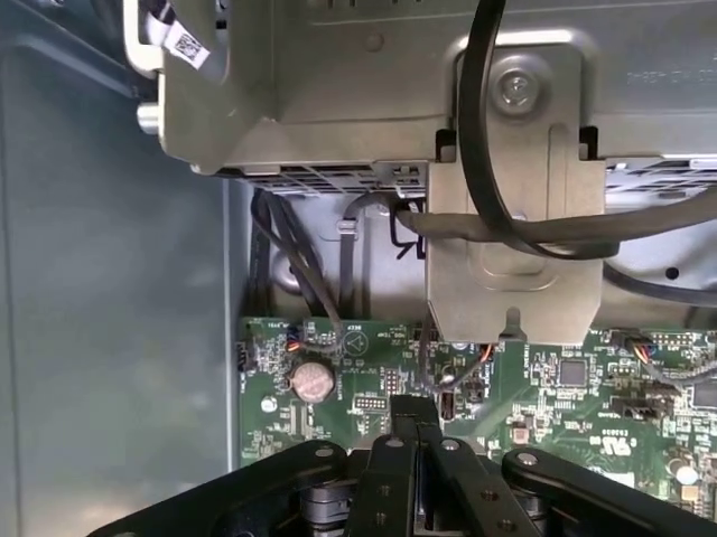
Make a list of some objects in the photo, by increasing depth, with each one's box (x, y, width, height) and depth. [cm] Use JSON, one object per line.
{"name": "metal bracket", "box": [123, 0, 41, 78], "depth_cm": 7.3}
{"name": "black cable", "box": [397, 189, 320, 56], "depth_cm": 8.9}
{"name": "black cable", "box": [458, 0, 259, 260], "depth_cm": 9.5}
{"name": "silver metal screw", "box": [518, 453, 20, 14], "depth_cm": 10.7}
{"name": "silver metal screw", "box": [495, 68, 46, 47], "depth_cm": 12.2}
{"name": "metal bracket", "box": [427, 45, 178, 300], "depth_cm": 12.6}
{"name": "black cable", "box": [641, 360, 76, 28], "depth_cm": 19.5}
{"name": "black cable", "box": [604, 263, 113, 45], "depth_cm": 19.8}
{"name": "green circuit board", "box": [239, 318, 478, 203], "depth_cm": 20.3}
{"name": "black cable", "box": [436, 352, 48, 41], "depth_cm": 20.5}
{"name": "black cable", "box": [417, 307, 18, 85], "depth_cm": 21.1}
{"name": "black cable", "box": [250, 191, 93, 163], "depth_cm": 22.6}
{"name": "black cable", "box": [338, 192, 53, 127], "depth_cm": 22.8}
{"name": "black cable", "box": [241, 199, 30, 118], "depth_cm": 23.1}

